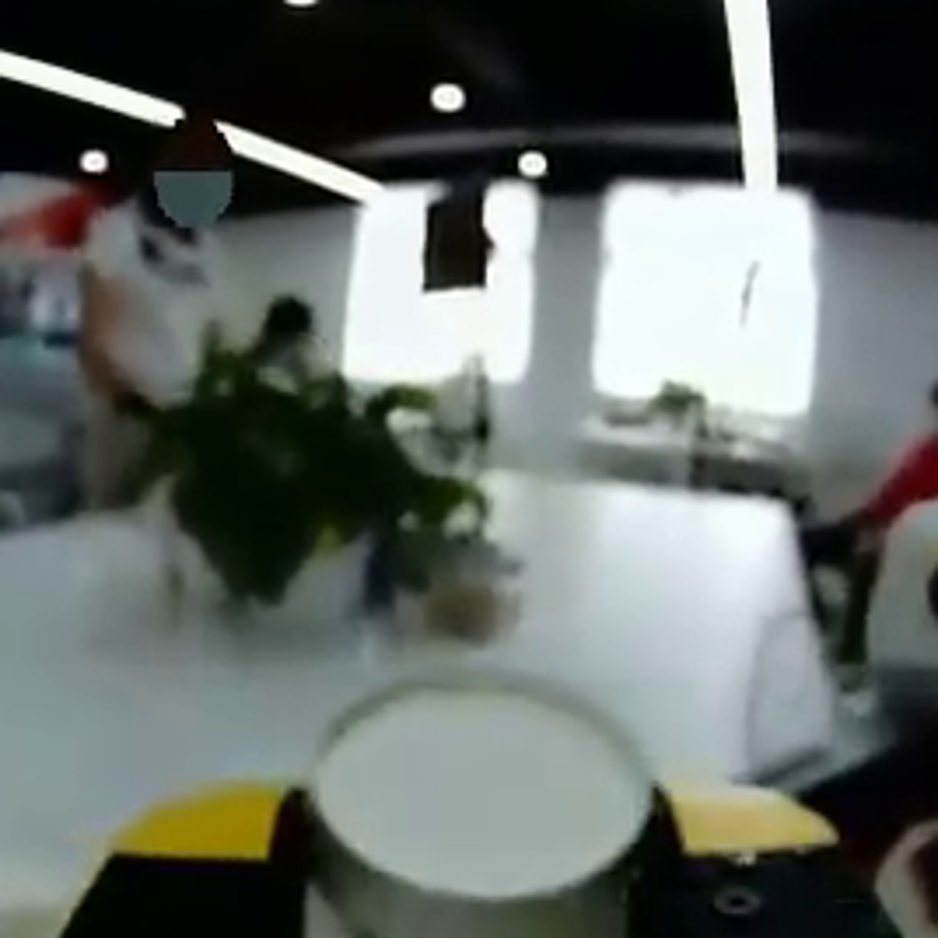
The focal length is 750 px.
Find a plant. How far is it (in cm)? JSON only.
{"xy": [281, 467], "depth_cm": 69.4}
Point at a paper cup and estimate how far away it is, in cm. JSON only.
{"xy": [484, 803], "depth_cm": 10.1}
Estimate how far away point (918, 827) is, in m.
0.179
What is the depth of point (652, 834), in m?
0.101
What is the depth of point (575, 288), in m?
5.155
